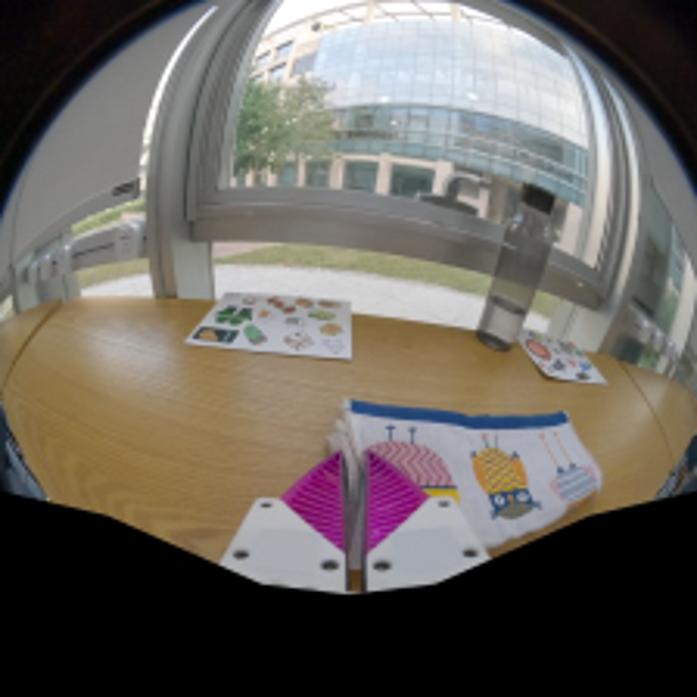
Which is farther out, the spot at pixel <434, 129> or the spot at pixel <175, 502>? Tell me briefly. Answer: The more distant is the spot at pixel <434, 129>.
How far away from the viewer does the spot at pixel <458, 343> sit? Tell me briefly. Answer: It's about 0.372 metres away.
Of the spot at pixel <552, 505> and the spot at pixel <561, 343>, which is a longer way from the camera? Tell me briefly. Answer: Probably the spot at pixel <561, 343>.
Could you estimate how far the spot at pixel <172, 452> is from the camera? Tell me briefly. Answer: About 0.179 metres from the camera.
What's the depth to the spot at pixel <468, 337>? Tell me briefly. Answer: It's 0.391 metres away.
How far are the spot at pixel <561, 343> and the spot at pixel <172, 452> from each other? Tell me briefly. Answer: The distance is about 0.639 metres.
